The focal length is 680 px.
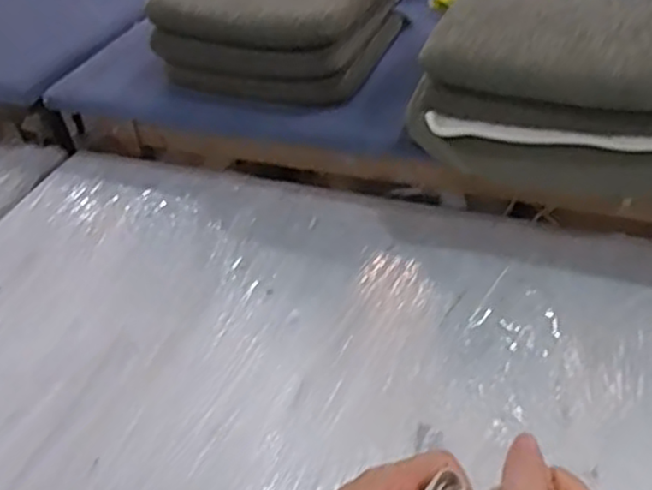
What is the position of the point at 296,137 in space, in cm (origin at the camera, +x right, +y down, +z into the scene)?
(-6.3, -22.6, 142.2)

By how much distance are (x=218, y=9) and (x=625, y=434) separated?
101.6 centimetres

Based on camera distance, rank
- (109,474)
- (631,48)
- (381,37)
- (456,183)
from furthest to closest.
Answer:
1. (381,37)
2. (456,183)
3. (631,48)
4. (109,474)

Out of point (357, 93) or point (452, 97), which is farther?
point (357, 93)

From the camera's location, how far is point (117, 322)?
112.9 centimetres

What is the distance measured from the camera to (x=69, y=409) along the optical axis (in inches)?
39.45

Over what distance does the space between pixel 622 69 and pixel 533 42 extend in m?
0.139

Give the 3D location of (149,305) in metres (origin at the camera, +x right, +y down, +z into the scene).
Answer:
(-0.301, 0.102, 1.147)

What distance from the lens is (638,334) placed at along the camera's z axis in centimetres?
104.1

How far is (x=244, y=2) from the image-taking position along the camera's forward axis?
135.2cm

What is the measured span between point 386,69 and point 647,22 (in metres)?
0.551

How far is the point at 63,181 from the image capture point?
1.454 meters

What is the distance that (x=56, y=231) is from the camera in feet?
4.305

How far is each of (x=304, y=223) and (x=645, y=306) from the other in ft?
1.922

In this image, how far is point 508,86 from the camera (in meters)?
1.072

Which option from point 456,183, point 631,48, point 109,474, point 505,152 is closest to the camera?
point 109,474

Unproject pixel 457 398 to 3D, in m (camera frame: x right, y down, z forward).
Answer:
(0.178, 0.209, 0.961)

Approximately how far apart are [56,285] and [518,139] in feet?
2.734

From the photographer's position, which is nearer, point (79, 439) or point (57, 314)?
point (79, 439)

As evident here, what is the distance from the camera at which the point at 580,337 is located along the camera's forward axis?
3.416 feet

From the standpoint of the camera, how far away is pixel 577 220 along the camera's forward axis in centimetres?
125.2

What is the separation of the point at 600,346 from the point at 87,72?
1.276 metres
